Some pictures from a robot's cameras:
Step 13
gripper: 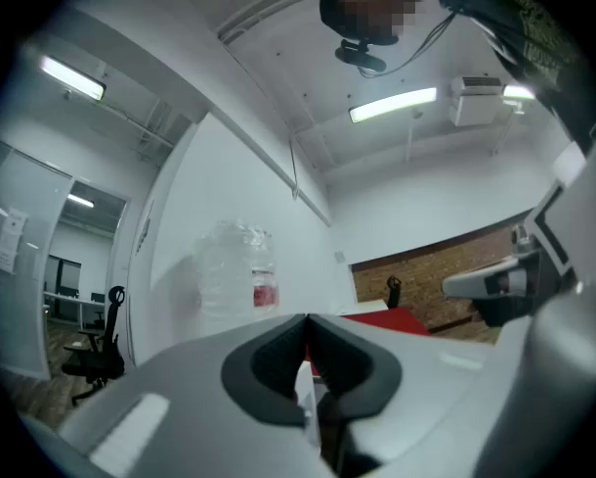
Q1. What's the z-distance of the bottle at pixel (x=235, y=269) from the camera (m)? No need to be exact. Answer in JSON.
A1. {"answer_m": 0.3}

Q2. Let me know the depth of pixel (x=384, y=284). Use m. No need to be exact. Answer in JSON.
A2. {"answer_m": 2.0}

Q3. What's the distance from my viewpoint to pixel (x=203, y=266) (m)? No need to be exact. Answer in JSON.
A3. {"answer_m": 0.3}

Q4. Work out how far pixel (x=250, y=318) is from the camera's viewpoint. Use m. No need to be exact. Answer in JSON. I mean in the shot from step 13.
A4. {"answer_m": 0.3}

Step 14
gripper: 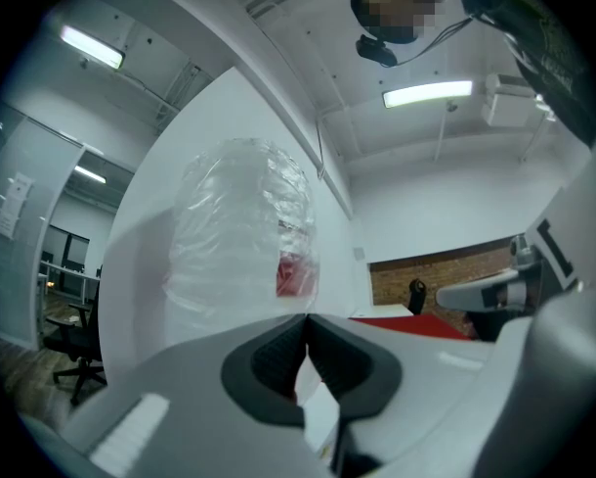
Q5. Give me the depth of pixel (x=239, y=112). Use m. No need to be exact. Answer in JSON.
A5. {"answer_m": 0.5}

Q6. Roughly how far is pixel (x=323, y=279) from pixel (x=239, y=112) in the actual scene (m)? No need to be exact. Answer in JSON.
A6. {"answer_m": 1.0}

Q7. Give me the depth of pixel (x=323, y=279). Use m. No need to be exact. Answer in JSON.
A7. {"answer_m": 0.9}

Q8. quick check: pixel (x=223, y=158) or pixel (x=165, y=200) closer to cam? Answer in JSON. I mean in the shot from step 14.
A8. {"answer": "pixel (x=223, y=158)"}

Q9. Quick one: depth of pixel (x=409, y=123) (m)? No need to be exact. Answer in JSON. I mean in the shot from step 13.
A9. {"answer_m": 1.4}

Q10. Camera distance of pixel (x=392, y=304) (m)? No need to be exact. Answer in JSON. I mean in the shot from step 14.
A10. {"answer_m": 1.8}

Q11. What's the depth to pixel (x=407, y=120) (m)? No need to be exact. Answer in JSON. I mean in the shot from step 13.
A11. {"answer_m": 1.4}

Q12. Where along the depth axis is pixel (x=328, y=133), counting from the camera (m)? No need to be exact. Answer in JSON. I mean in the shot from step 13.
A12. {"answer_m": 1.7}

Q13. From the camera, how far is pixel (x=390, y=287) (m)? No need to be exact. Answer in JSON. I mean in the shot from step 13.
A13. {"answer_m": 1.6}

